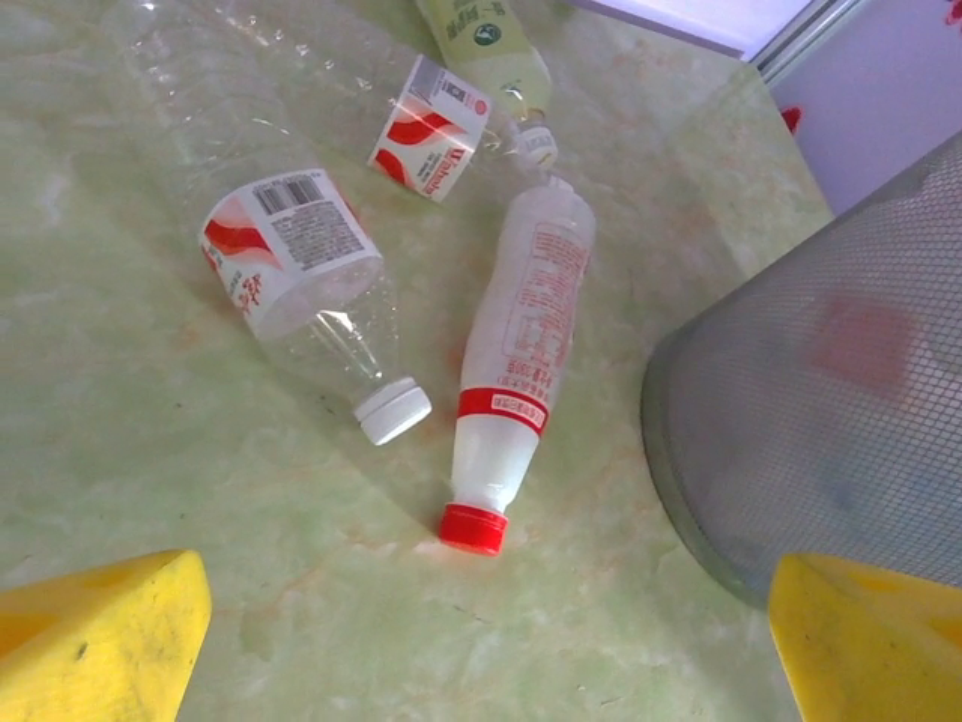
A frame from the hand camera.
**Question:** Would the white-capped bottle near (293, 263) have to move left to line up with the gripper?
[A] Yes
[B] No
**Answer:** B

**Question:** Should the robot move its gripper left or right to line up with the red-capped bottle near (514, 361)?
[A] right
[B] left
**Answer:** A

